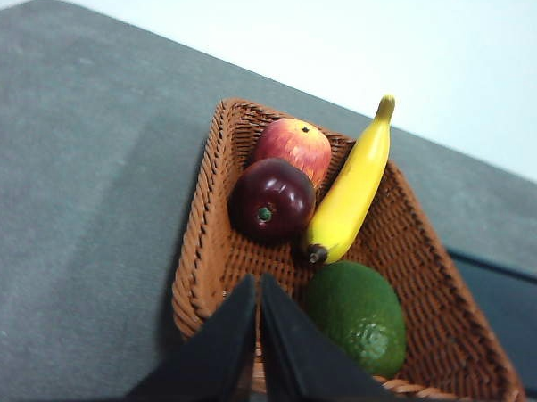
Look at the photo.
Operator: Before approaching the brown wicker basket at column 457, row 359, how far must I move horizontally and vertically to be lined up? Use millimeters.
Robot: right: 120 mm; down: 114 mm
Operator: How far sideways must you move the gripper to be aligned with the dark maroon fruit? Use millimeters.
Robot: right: 9 mm
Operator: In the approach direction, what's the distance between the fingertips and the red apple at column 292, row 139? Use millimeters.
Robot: 232 mm
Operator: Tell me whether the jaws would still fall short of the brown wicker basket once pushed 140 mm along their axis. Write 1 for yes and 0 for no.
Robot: 0
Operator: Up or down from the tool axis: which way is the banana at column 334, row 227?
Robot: down
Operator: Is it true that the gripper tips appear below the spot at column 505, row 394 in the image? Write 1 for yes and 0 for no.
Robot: 0
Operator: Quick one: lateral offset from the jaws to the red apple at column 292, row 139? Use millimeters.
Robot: right: 28 mm
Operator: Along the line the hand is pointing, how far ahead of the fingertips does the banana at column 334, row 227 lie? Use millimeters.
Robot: 167 mm
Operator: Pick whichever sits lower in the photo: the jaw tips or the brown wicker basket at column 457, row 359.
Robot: the brown wicker basket at column 457, row 359
